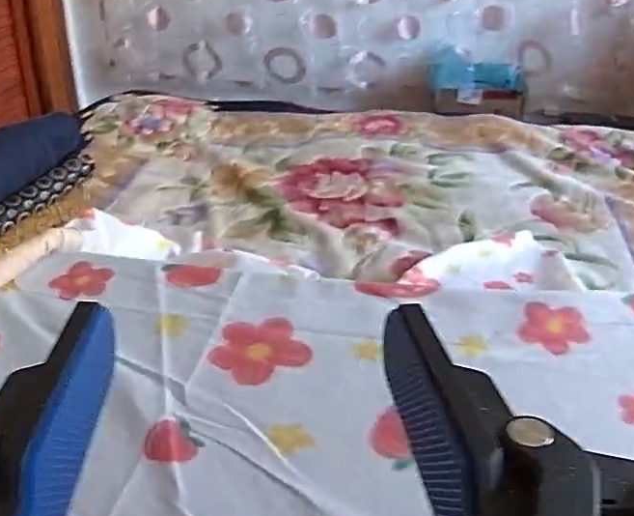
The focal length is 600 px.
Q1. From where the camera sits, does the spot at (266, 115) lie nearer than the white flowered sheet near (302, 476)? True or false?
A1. False

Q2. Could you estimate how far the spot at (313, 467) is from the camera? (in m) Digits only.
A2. 0.325

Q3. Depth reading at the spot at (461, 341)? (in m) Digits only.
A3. 0.409

